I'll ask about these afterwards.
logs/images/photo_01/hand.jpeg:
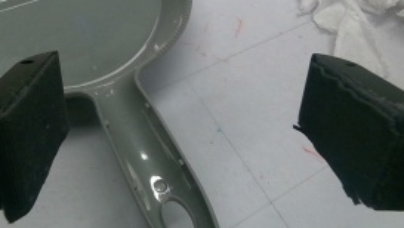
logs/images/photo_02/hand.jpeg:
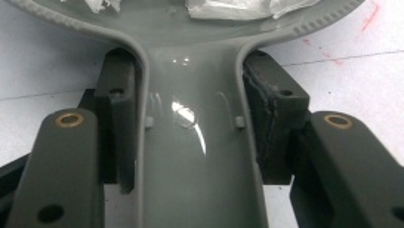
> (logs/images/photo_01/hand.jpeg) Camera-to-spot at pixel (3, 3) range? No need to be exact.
about 212 millimetres
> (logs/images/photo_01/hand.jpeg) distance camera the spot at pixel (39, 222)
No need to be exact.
about 157 millimetres
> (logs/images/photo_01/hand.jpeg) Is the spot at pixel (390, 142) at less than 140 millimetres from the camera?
yes
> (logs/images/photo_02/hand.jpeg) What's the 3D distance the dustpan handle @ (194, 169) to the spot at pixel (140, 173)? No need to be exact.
about 14 millimetres
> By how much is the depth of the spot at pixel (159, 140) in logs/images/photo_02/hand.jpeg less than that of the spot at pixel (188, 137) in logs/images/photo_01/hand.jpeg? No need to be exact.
108 millimetres
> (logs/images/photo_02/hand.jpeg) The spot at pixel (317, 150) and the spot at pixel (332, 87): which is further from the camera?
the spot at pixel (332, 87)
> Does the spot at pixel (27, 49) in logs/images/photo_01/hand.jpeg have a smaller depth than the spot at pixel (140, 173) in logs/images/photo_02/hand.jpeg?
no
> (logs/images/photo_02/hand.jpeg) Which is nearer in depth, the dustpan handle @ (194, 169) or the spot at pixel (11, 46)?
the dustpan handle @ (194, 169)
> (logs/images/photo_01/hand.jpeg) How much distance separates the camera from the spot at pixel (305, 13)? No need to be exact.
about 254 millimetres
